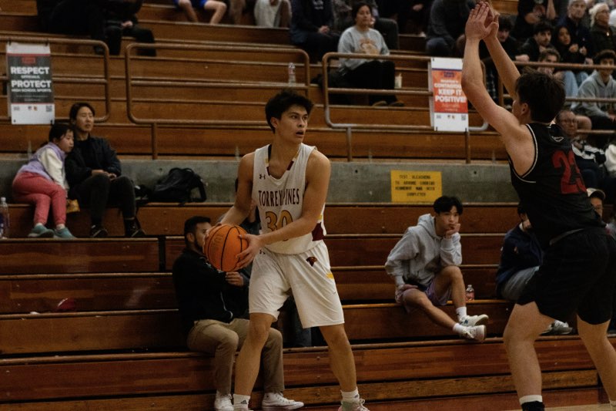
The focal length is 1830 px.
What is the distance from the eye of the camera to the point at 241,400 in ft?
33.4

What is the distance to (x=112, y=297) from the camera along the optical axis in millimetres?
13021

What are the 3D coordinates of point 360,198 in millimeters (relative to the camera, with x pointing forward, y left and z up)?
(16714, -482, 63)

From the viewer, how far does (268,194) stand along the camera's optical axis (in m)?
10.5

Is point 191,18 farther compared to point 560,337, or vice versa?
point 191,18

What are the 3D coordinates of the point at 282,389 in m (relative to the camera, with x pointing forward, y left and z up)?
(11.82, 0.16, -1.19)

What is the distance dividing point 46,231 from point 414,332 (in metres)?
2.82

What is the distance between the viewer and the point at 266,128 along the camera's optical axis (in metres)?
17.1

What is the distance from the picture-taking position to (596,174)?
16.9 metres

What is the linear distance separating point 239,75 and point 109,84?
13.2 ft

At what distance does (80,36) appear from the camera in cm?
1897

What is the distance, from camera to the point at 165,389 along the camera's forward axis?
11.7 metres

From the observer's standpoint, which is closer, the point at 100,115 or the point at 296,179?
the point at 296,179

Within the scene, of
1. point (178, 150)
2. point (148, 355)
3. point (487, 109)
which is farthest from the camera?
point (178, 150)

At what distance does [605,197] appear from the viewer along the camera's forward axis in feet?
55.6

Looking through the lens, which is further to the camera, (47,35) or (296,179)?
(47,35)

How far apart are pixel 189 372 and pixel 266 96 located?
24.1 feet

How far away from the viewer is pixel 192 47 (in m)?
16.6

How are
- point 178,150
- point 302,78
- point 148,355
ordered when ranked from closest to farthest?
point 148,355
point 178,150
point 302,78

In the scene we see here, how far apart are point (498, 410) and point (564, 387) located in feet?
2.59

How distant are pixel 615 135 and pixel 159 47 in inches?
186

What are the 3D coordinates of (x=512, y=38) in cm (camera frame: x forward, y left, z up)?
(2081, -233, 190)

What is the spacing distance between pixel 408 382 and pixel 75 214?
3275mm
